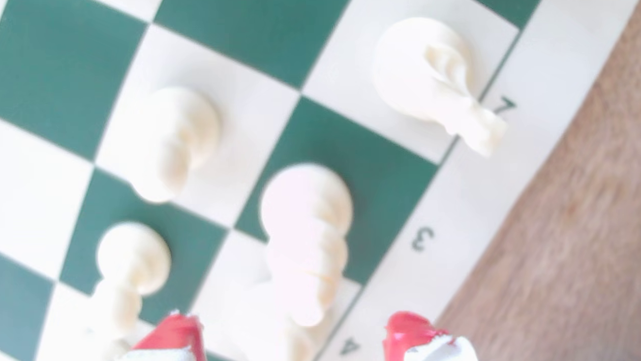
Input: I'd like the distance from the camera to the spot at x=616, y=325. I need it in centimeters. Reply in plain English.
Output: From the lens, the spot at x=616, y=325 is about 16.8 cm away.
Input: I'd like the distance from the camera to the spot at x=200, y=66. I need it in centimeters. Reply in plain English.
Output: From the lens, the spot at x=200, y=66 is about 13.5 cm away.
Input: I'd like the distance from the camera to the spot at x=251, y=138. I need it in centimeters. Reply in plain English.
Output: From the lens, the spot at x=251, y=138 is about 14.2 cm away.
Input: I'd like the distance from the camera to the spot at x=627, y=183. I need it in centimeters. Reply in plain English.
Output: From the lens, the spot at x=627, y=183 is about 15.0 cm away.
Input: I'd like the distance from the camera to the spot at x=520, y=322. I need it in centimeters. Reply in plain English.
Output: From the lens, the spot at x=520, y=322 is about 16.5 cm away.
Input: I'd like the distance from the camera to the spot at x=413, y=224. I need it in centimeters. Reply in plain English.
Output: From the lens, the spot at x=413, y=224 is about 15.1 cm away.
